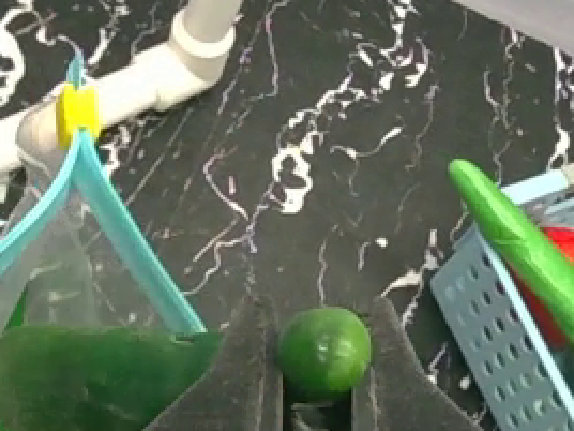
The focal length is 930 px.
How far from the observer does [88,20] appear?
0.539 meters

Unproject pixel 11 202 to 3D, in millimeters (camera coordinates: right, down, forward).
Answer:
(-140, -7, 482)

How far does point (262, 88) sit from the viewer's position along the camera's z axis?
1.811ft

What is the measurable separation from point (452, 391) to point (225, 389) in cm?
41.8

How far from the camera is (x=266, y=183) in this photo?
20.71 inches

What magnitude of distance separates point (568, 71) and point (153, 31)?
0.928ft

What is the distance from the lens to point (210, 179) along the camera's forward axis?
517 mm

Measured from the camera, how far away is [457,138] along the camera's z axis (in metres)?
0.577

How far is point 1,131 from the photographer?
469 mm

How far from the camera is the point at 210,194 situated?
514 millimetres

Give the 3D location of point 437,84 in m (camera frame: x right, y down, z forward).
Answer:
(0.097, -0.084, 0.590)

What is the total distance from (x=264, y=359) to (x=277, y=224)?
0.401 meters

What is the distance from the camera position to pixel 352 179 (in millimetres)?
542

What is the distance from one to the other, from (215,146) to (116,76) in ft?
0.222

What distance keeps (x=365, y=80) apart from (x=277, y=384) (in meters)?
0.481

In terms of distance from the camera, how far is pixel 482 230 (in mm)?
438

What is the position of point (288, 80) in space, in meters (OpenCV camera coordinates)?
(0.001, -0.081, 0.559)
